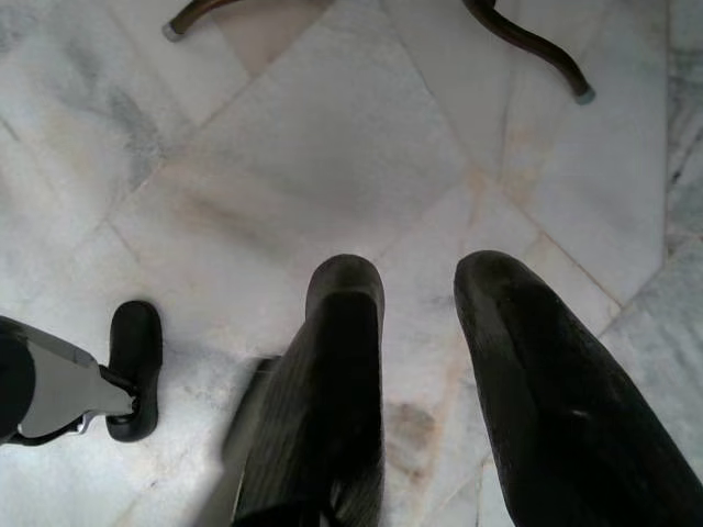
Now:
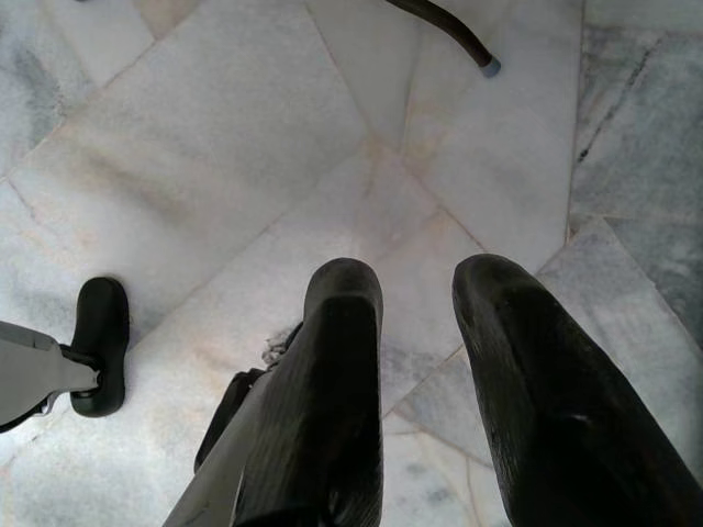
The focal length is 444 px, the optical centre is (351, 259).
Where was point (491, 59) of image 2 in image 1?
[587, 86]
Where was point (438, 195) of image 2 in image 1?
[539, 222]
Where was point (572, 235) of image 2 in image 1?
[670, 255]
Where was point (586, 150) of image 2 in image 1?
[678, 172]
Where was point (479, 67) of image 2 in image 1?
[574, 95]
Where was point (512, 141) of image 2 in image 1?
[607, 165]
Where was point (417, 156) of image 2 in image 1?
[517, 184]
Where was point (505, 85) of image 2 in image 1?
[598, 110]
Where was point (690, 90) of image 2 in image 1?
out of view
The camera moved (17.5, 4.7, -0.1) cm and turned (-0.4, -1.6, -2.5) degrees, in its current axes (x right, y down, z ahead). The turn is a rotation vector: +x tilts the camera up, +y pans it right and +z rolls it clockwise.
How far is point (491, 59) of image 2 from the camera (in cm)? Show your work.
Same point in image 1: (587, 86)
Lens distortion: small
Without the rotation = (587, 86) rotated by (0.4, 1.6, 2.5) degrees = (611, 91)
Shift in x = 611 - 491 = 120 px
Pixels from centre = 611 - 351 = 260 px
Depth = (focal length * move right - pixels from centre * move ahead) / shift = (444 * 17.5 - 260 * (-0.1)) / 120 = (7770 - (-26)) / 120 = 7796 / 120 = 65.0 cm
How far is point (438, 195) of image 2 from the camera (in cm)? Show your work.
Same point in image 1: (539, 222)
Lens distortion: small
Without the rotation = (539, 222) rotated by (0.4, 1.6, 2.5) degrees = (555, 227)
Shift in x = 555 - 438 = 117 px
Pixels from centre = 555 - 351 = 204 px
Depth = (focal length * move right - pixels from centre * move ahead) / shift = (444 * 17.5 - 204 * (-0.1)) / 117 = (7770 - (-20.4)) / 117 = 7790.4 / 117 = 66.6 cm
